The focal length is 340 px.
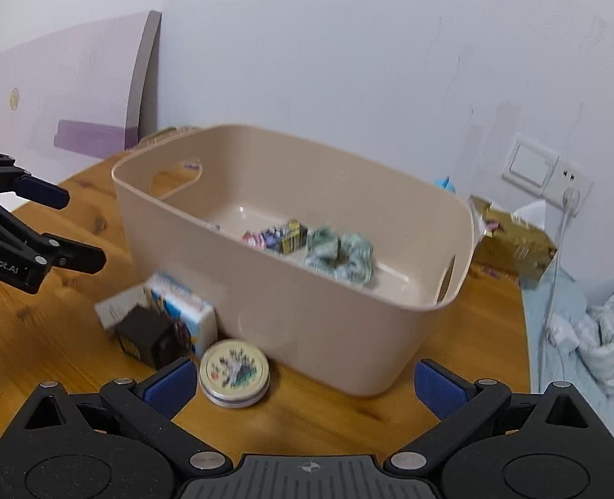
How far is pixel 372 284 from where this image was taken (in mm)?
369

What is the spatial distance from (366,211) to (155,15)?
0.706 meters

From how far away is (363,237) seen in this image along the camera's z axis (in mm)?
359

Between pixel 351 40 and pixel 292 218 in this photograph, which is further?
pixel 351 40

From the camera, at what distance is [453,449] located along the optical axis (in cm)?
5.7

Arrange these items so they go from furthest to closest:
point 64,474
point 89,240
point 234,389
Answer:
point 89,240
point 234,389
point 64,474

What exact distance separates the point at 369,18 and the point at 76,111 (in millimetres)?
782

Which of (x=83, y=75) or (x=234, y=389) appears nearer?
(x=234, y=389)

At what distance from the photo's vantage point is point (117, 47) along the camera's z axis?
63.6 cm

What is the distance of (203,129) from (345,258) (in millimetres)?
216

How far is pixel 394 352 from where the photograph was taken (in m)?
0.203

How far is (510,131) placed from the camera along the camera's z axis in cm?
49.6

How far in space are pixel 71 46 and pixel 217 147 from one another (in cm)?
80.2

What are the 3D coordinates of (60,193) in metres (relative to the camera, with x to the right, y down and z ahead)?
(-0.211, -0.054, 0.237)

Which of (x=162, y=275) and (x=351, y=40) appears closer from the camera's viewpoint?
(x=162, y=275)

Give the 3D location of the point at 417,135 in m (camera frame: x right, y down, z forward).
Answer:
(0.199, -0.209, 0.574)

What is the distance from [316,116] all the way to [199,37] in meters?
0.335

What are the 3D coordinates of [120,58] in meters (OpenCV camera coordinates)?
(-0.445, -0.474, 0.642)

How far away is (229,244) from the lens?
0.664 feet

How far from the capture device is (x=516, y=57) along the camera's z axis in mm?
426

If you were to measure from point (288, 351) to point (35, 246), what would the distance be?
0.187m

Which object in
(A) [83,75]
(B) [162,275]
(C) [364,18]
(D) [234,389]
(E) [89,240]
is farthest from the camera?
(A) [83,75]

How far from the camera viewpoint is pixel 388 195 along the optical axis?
357mm
